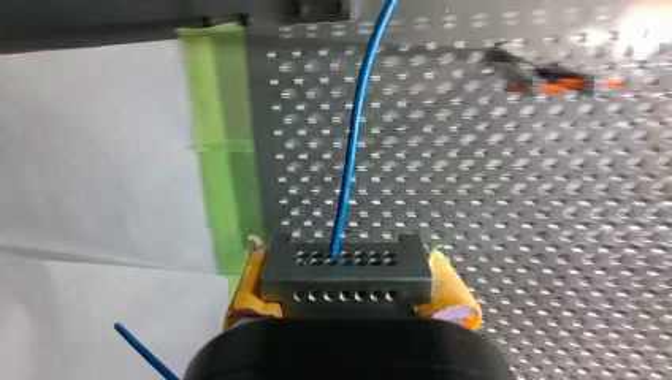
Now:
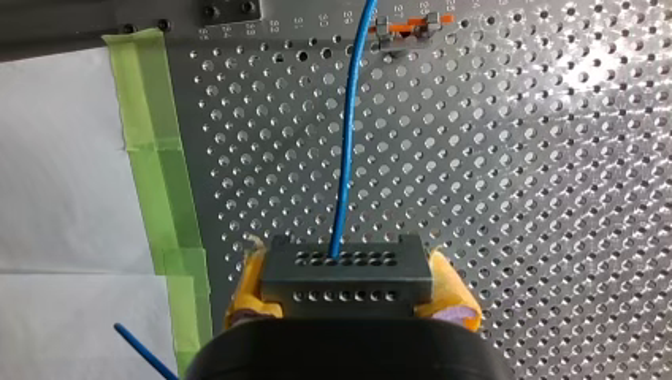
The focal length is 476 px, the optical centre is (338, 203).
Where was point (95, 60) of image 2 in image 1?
[167, 54]
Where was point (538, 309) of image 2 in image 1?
[612, 346]
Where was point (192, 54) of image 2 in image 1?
[270, 54]
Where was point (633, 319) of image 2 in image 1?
out of view
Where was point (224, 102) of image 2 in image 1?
[299, 107]
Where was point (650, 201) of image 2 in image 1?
out of view
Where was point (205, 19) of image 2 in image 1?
[290, 17]
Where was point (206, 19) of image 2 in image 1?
[292, 17]
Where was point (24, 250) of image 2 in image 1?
[84, 238]
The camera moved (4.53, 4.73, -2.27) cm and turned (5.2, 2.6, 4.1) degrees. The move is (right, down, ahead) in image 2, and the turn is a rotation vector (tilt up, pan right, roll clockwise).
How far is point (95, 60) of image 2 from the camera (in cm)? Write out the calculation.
Same point in image 1: (167, 54)
Lens distortion: small
Without the rotation = (167, 54) rotated by (-5.2, -2.6, -4.1) degrees = (138, 111)
Shift in y = 111 − 60 = 51 px
Pixels from centre = 111 − 203 = -92 px
Depth = (focal length × move down − pixels from centre × move ahead) ÷ shift = (476 × 4.73 − (-92) × (-2.27)) ÷ 51 = (2251.48 − 208.84) ÷ 51 = 2042.64 ÷ 51 = 40.1 cm
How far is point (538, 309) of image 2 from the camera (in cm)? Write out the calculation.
Same point in image 1: (612, 346)
Lens distortion: small
Without the rotation = (612, 346) rotated by (-5.2, -2.6, -4.1) degrees = (603, 371)
Shift in x = 603 − 538 = 65 px
Pixels from centre = 603 − 338 = 265 px
Depth = (focal length × move right − pixels from centre × move ahead) ÷ shift = (476 × 4.53 − 265 × (-2.27)) ÷ 65 = (2156.28 − (-601.55)) ÷ 65 = 2757.83 ÷ 65 = 42.4 cm
